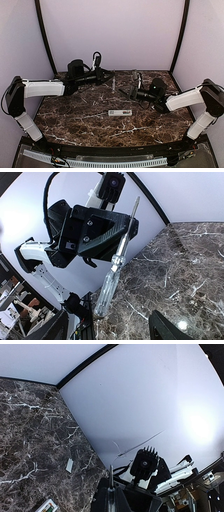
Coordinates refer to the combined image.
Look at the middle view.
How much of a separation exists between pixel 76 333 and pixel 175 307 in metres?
0.452

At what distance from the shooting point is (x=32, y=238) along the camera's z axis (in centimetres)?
40.1

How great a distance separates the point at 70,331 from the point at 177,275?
22.19 inches

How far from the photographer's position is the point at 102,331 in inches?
15.57

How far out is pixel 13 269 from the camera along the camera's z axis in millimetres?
630

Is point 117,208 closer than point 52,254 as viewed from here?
No

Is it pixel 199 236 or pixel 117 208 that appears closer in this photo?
pixel 199 236

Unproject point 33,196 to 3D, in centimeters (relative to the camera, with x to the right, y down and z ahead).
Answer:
(-47.1, -37.7, 58.4)

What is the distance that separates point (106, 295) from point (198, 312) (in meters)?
0.266

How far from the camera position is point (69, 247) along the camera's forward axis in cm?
16.3

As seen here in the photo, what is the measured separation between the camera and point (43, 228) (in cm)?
64.1

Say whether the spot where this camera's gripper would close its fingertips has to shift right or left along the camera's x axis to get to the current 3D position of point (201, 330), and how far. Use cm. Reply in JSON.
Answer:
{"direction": "right", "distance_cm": 20.7}

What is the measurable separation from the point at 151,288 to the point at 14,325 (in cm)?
408.7

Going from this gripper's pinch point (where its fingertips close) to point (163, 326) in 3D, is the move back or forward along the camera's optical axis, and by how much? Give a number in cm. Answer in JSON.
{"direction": "back", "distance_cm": 2.7}

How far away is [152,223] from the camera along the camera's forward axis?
2.495 ft

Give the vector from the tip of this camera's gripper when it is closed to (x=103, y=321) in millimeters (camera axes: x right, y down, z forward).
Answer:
(-22, 215, 349)

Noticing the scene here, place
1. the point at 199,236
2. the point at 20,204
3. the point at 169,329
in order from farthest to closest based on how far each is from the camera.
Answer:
the point at 20,204 → the point at 199,236 → the point at 169,329

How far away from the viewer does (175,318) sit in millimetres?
253

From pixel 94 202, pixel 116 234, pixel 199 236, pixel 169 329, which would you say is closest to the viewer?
pixel 169 329

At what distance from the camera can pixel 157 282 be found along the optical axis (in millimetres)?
415

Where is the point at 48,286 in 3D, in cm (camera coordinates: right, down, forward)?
(-25.5, 12.8, 45.4)

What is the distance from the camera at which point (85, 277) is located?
0.743 meters

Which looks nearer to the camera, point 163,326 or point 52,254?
point 163,326

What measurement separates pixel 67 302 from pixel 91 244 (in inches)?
17.49

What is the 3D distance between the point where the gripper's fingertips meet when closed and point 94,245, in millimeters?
75

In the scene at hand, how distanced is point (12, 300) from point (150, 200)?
1341 millimetres

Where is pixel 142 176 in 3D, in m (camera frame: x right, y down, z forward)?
(0.213, -0.507, 0.625)
